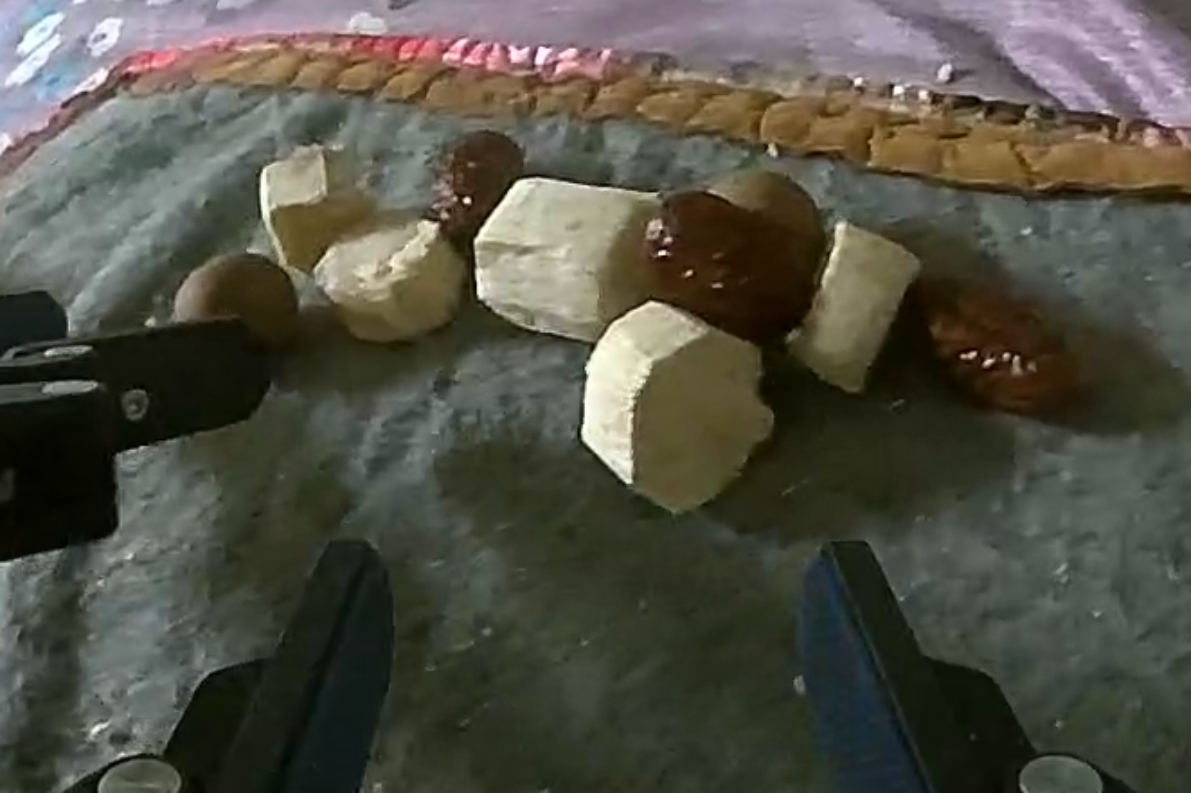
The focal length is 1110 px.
The width across the pale rough chunk at (673, 414) works out to 29 mm.
